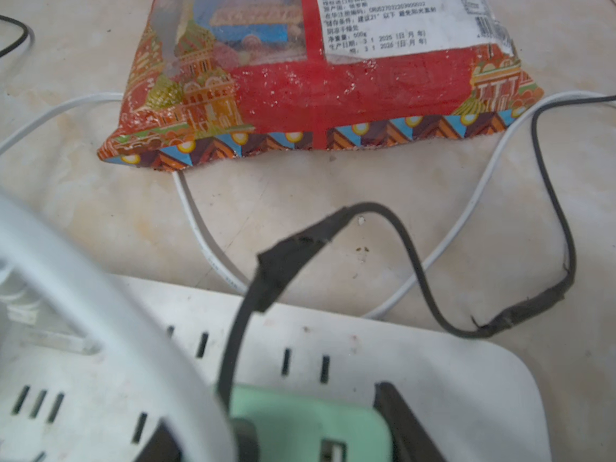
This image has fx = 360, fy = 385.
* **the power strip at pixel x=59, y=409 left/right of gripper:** Left.
